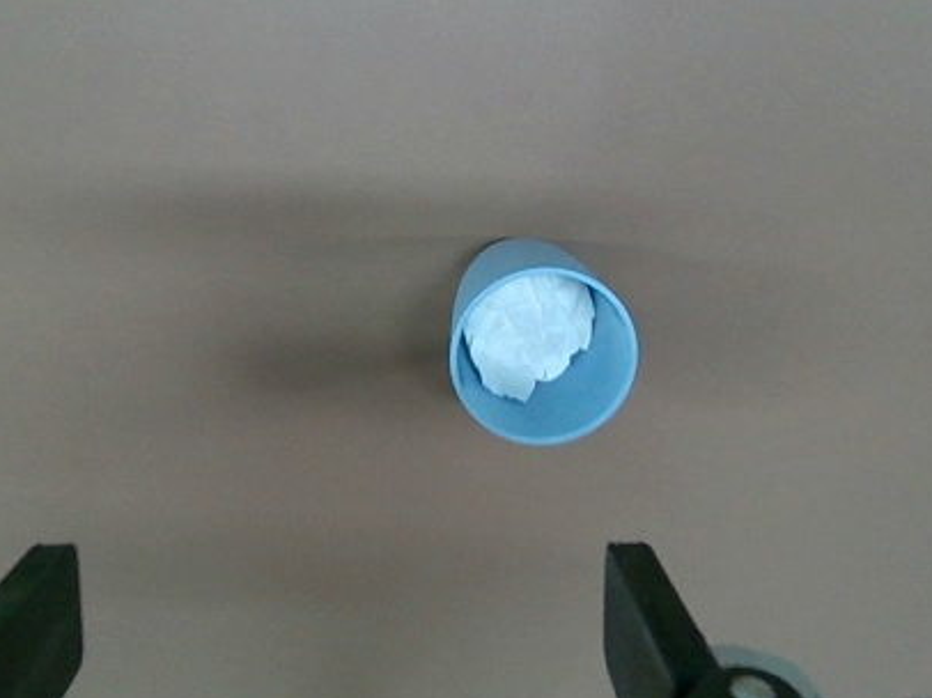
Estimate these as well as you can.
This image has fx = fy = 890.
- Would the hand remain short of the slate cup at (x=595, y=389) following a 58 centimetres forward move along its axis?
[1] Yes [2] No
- [2]
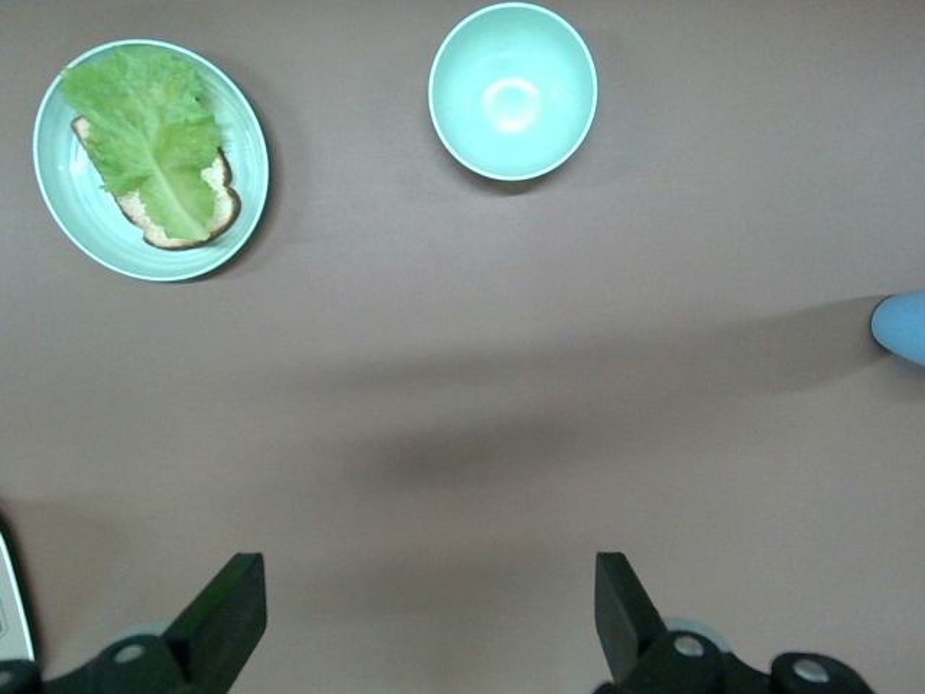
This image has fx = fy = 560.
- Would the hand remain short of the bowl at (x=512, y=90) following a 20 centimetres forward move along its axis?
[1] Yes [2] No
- [1]
